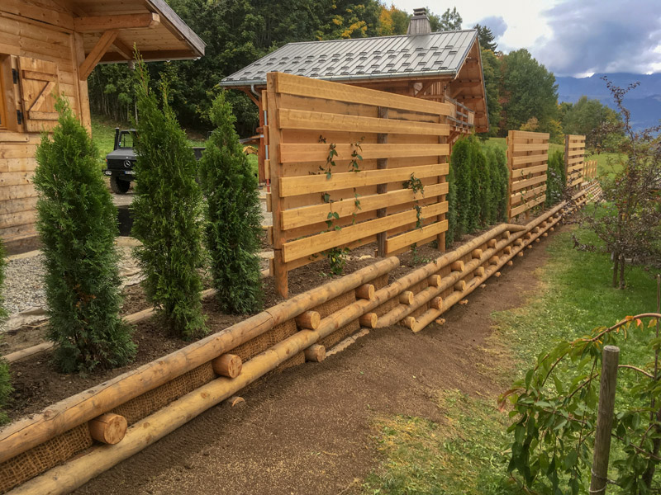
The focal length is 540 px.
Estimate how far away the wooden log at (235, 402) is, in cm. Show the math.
Endpoints: (229, 404), (244, 398)
Real size ~ 11.4 cm
Size in the image = sqrt((244 - 229)**2 + (404 - 398)**2) = 16 px
Depth = focal length * real size / size in the image = 540 * 11.4 / 16 = 384.8 cm
